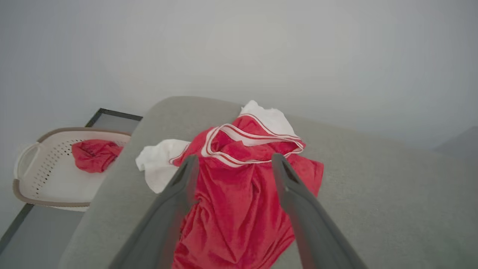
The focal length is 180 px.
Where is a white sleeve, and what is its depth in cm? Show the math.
Location: (155, 158)
Edges: (145, 180), (173, 139)
Apparent size = sqrt((173 - 145)^2 + (180 - 139)^2) = 50 px
Physical size: about 8.2 cm
Distance = focal length * physical size / apparent size = 180 * 8.2 / 50 = 29.5 cm
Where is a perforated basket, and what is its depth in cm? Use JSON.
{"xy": [52, 184], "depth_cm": 52.7}
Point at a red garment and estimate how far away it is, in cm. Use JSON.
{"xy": [95, 152], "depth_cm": 57.0}
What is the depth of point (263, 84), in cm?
54.9
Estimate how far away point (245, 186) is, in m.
0.244
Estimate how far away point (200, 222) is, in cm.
22.4
